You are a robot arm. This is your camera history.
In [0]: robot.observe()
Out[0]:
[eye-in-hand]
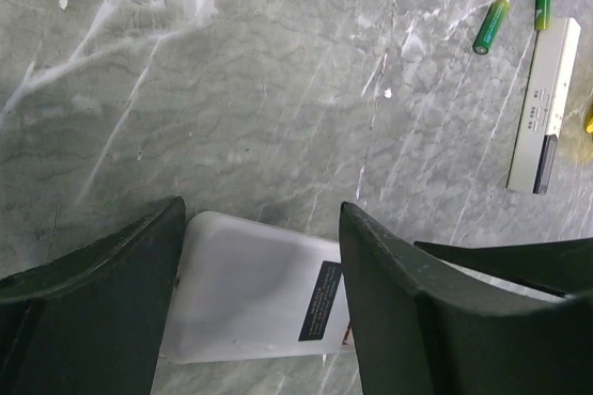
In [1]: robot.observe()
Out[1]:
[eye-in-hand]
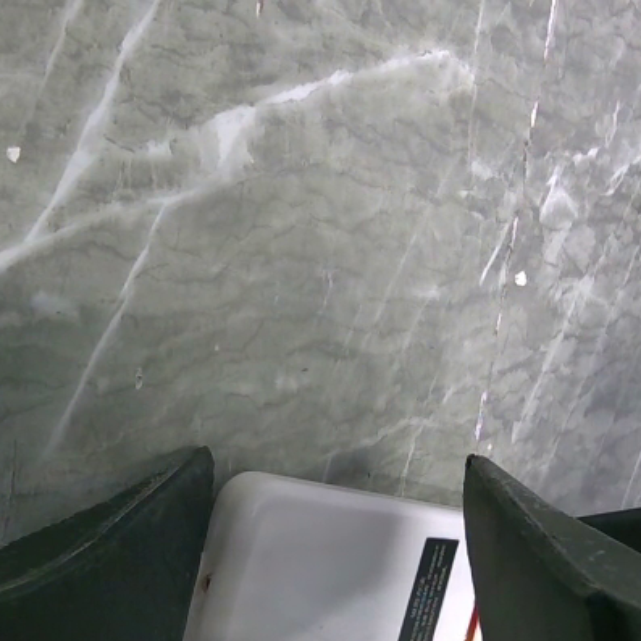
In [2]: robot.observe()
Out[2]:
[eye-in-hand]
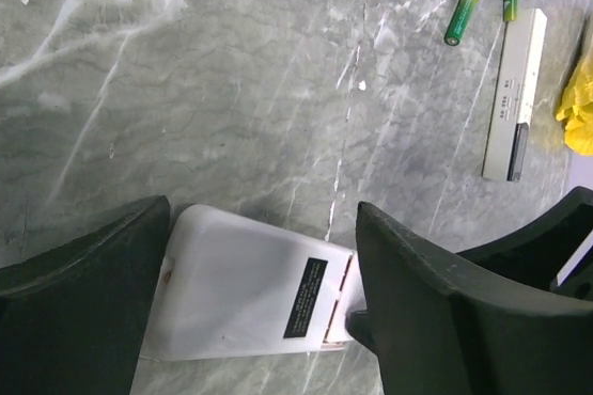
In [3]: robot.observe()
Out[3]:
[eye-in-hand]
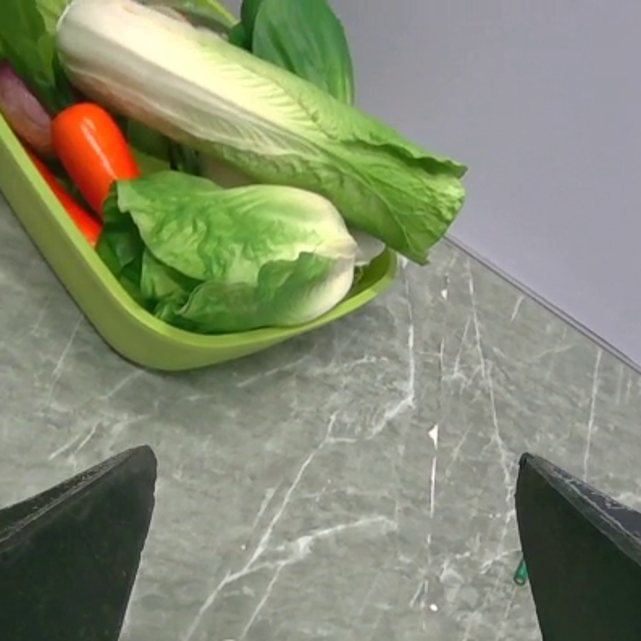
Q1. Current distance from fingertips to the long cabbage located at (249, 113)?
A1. 348 mm.

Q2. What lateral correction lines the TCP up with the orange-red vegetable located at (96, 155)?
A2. Left 170 mm.

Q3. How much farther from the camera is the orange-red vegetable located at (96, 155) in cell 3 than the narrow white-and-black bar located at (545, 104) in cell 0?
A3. 60 mm.

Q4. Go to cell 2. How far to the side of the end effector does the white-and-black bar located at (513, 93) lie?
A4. Right 209 mm.

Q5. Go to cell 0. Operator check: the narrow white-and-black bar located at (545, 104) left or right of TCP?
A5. Right.

